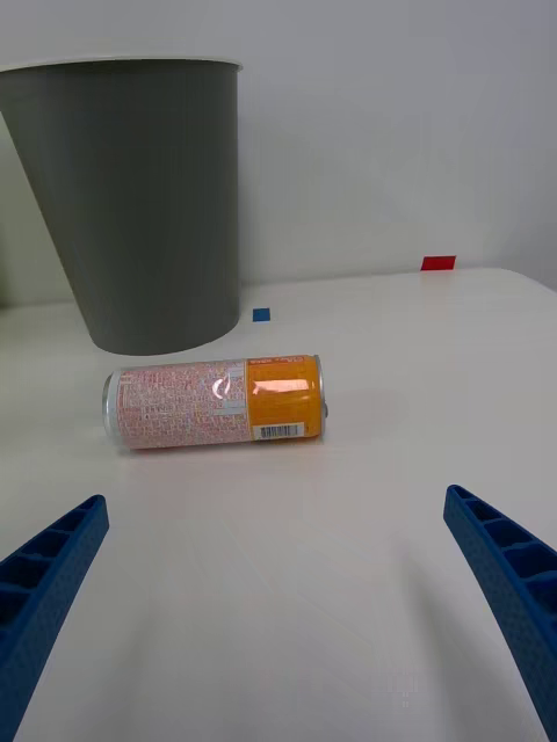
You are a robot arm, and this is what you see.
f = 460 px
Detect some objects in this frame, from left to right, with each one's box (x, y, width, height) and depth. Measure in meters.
gray trash bin: [0, 59, 240, 296]; 0.333 m
orange beverage can: [103, 355, 224, 94]; 0.270 m
blue tape square: [253, 307, 17, 15]; 0.493 m
red tape piece: [421, 255, 35, 16]; 0.586 m

